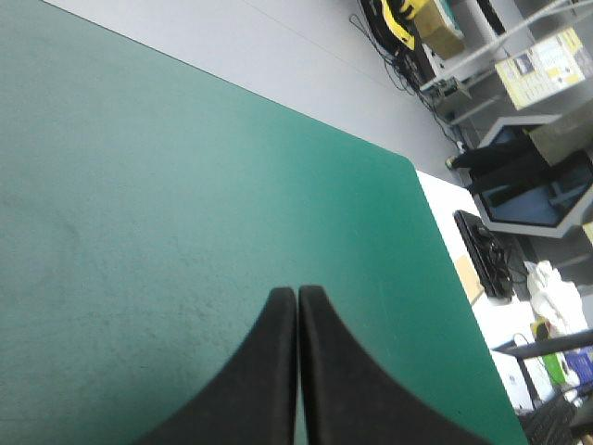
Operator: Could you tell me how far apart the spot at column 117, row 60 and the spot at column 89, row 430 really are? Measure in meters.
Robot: approximately 0.380 m
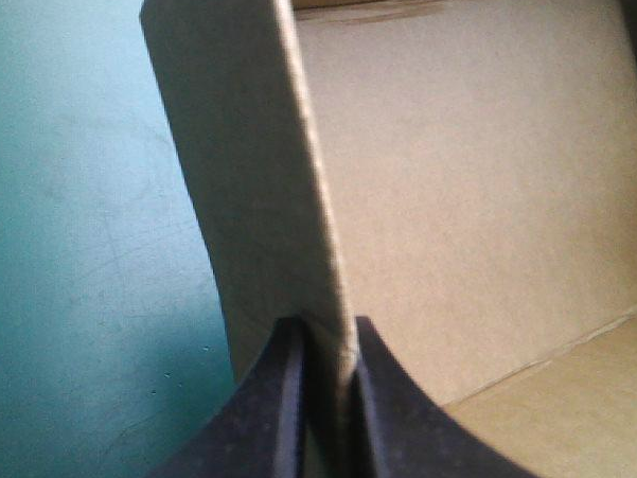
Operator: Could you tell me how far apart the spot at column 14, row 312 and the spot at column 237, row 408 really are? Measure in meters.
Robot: approximately 0.322 m
